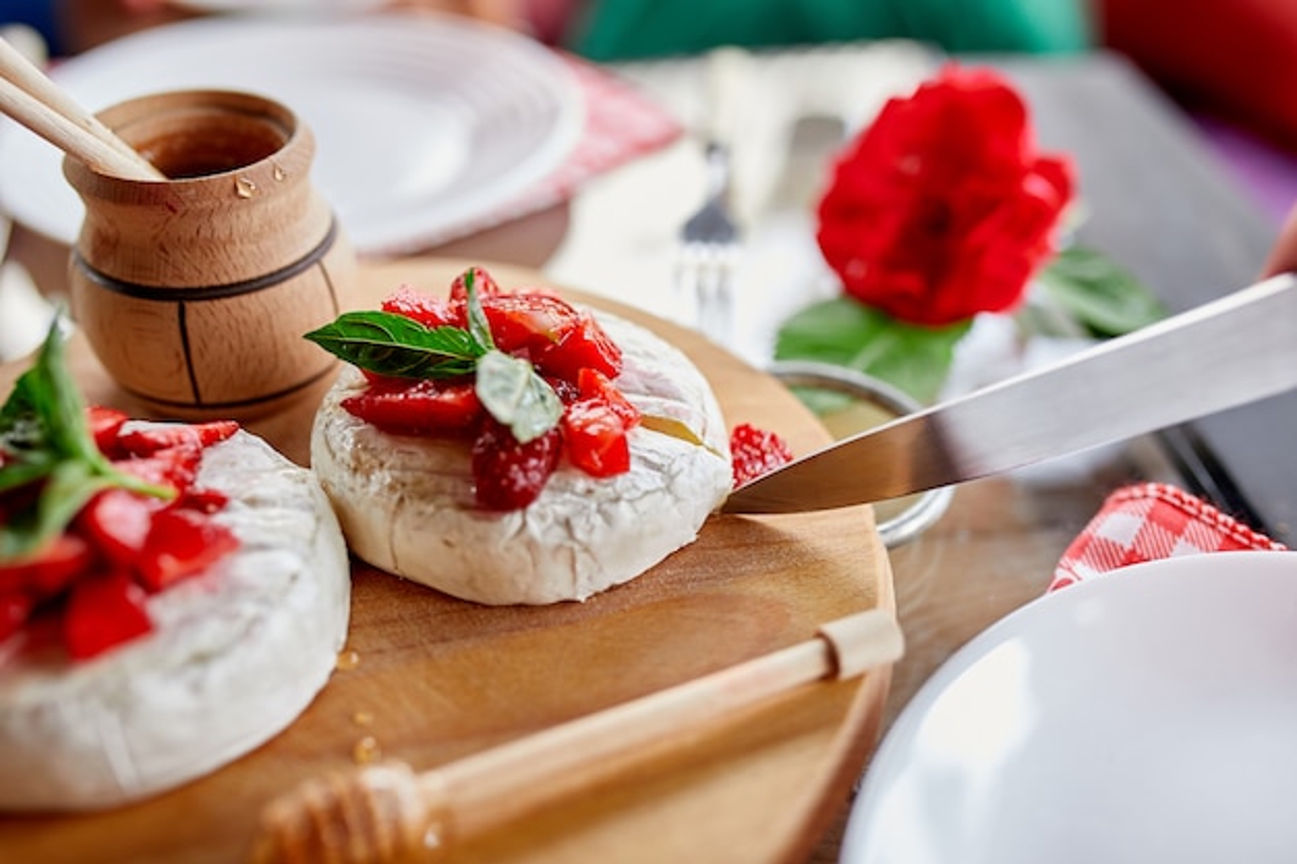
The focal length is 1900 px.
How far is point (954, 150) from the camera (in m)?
0.676
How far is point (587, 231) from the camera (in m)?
0.779
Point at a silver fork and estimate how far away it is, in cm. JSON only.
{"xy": [715, 212], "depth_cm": 74.7}
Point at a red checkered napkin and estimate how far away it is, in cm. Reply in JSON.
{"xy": [1153, 533], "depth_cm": 57.8}
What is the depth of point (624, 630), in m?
0.528
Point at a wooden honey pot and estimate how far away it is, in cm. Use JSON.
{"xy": [210, 257], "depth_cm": 56.2}
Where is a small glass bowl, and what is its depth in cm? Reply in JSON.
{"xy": [860, 415], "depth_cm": 63.7}
